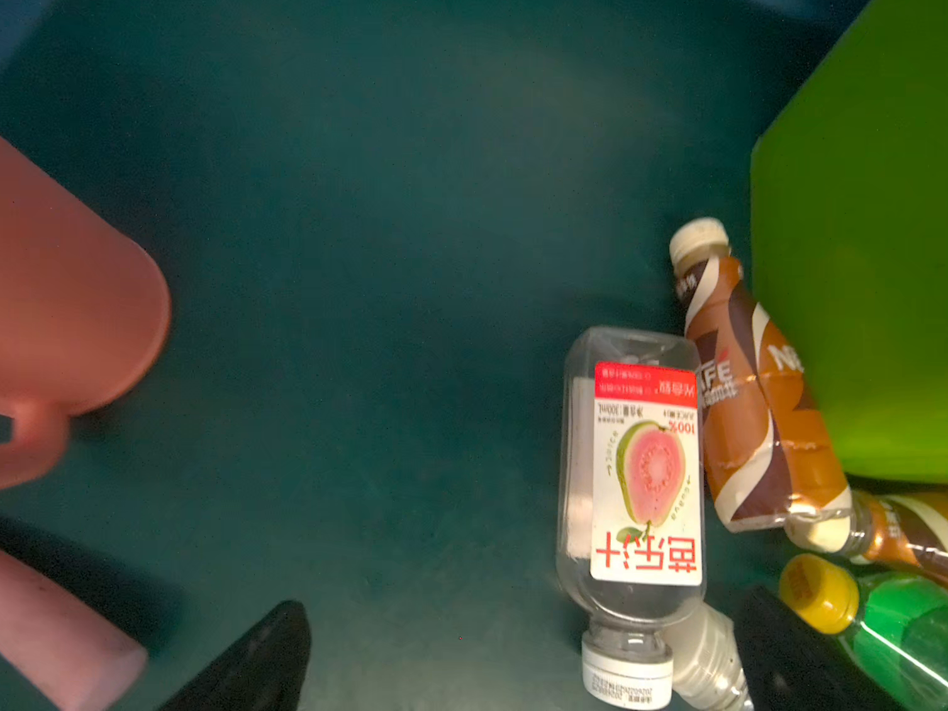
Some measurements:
> If the camera were rotated 180 degrees about its viewing axis, would the guava-label bottle @ 630,526 appear to the right of the gripper?
no
> Suppose a sheet of paper hides the photo's left half. Would most of the brown bottle @ 776,479 be hidden?
no
> Suppose the image is mirrored top-to-bottom; is the brown bottle @ 776,479 then positioned lower in it than the green bottle @ 944,654?
yes
> A lid slides in horizontally and hides the guava-label bottle @ 630,526 only after hiding the green bottle @ 944,654. From which side of the image does it enter: left or right?
right
> Dragging a cursor across the photo from the left edge to the right edge, which would it pass first, the brown bottle @ 776,479 or the green bottle @ 944,654?
the brown bottle
